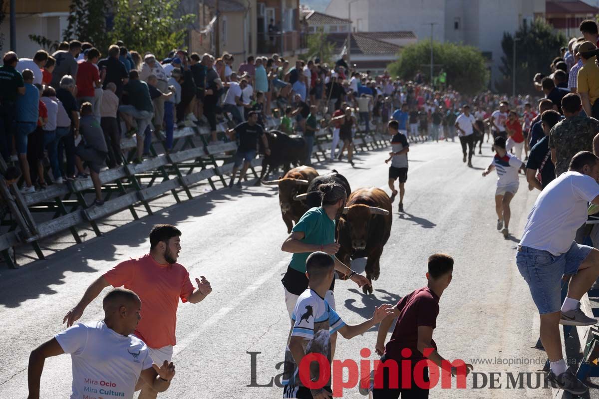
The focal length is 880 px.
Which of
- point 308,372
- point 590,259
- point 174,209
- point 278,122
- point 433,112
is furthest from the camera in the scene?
point 433,112

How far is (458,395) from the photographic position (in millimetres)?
8109

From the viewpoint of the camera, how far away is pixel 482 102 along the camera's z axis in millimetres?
71250

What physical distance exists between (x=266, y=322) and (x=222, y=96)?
1643 centimetres

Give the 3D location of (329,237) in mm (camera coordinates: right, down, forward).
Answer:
(260, 335, 7746)

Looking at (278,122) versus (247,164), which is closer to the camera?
(247,164)

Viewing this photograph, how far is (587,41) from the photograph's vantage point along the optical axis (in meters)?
12.6

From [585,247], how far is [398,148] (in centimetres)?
1199

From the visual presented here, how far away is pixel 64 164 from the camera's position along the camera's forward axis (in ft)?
56.7

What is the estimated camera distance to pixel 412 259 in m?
14.4

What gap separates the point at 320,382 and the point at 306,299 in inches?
22.9

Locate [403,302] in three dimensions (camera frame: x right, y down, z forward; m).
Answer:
(0.76, 0.76, 6.51)

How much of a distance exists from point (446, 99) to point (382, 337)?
2169 inches

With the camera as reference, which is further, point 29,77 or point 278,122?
point 278,122

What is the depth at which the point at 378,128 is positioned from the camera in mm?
43062

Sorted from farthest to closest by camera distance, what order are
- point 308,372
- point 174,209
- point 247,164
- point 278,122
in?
point 278,122 → point 247,164 → point 174,209 → point 308,372

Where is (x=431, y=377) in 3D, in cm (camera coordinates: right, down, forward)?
(126, 171, 848)

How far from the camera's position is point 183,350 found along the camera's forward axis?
9328mm

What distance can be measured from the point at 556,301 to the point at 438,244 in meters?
7.93

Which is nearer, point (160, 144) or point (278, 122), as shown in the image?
point (160, 144)

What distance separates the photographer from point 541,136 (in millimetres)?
13945

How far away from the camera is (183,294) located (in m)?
6.72

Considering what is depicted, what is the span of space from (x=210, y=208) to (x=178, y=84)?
4.11m
